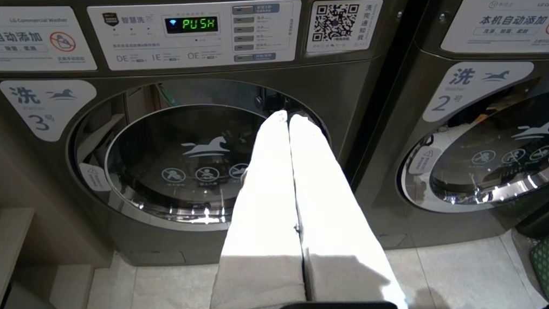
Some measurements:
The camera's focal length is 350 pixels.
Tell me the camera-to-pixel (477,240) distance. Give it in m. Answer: 1.356 meters.
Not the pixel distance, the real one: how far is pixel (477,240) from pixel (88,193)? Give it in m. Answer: 1.321 meters.
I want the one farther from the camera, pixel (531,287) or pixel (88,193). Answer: Pixel (531,287).
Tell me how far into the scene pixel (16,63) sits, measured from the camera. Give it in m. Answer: 0.505 meters.
